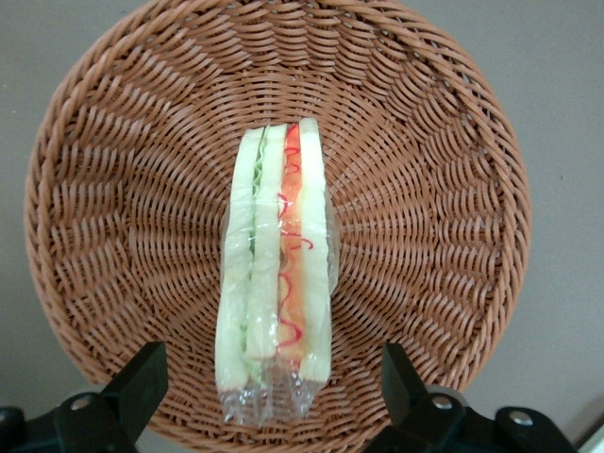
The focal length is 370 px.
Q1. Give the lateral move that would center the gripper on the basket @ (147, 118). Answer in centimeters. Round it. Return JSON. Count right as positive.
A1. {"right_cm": -9}

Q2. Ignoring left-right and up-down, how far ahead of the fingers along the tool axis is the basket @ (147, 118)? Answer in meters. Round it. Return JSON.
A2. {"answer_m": 0.09}

